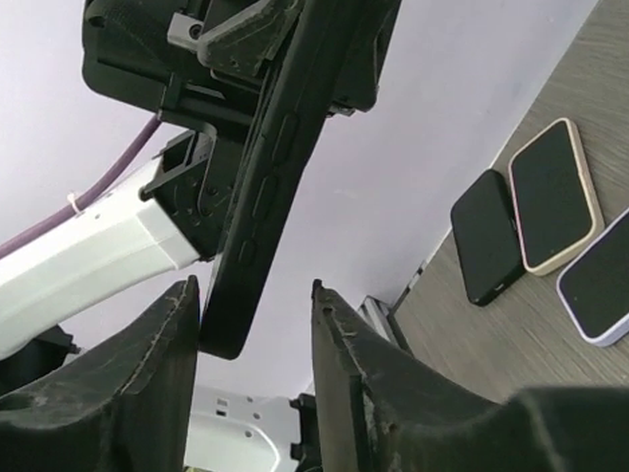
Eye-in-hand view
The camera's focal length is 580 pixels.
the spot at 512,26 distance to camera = 685 millimetres.
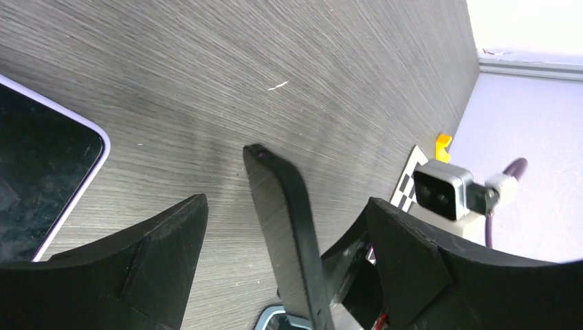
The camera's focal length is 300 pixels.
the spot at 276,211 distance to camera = 144 millimetres.
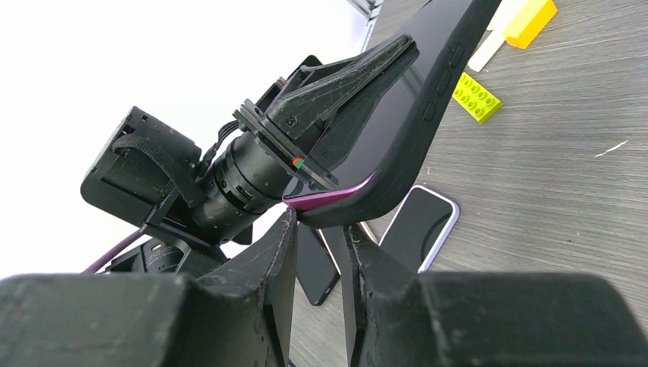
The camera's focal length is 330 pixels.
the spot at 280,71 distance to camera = 644 millimetres.
